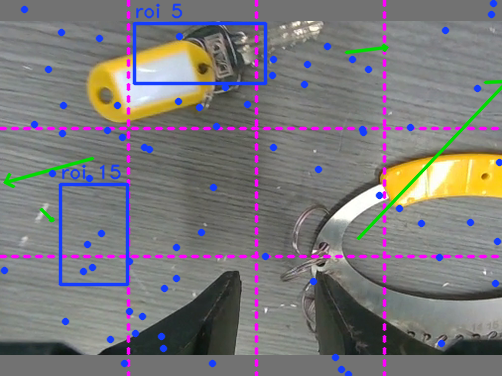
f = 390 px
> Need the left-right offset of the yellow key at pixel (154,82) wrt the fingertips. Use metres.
0.04 m to the left
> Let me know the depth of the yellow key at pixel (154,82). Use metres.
roughly 0.14 m
